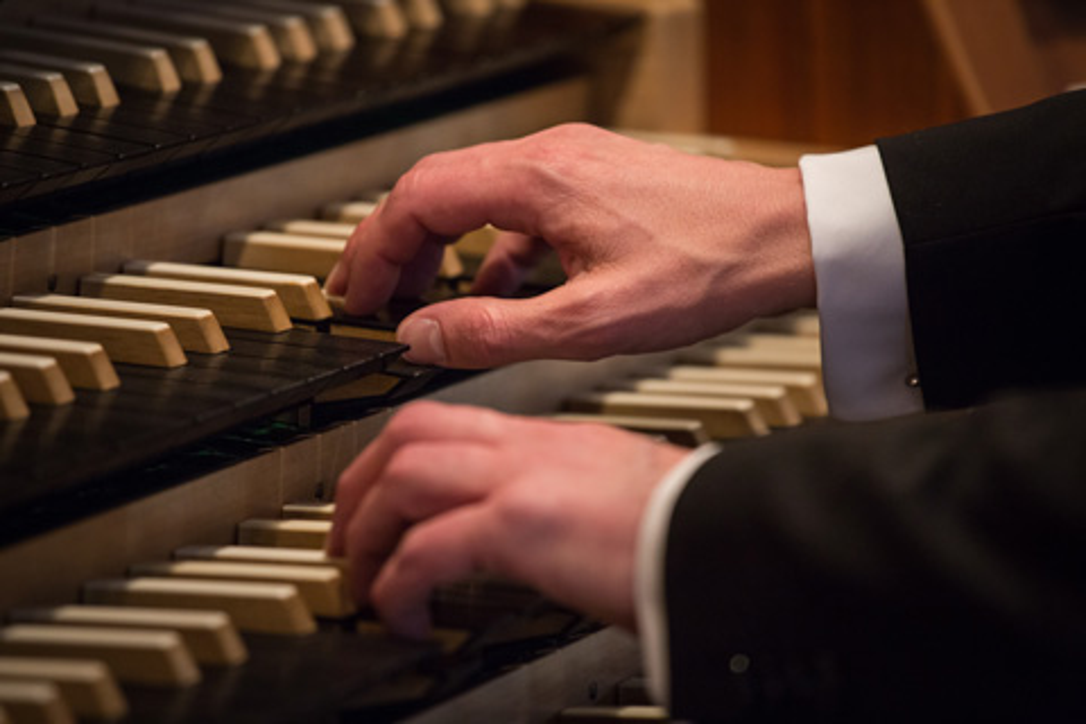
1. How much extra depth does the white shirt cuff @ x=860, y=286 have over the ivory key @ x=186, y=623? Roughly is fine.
14 cm.
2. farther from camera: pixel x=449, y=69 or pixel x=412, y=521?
Pixel x=449, y=69.
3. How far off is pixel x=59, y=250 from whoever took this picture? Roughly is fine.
86 cm.
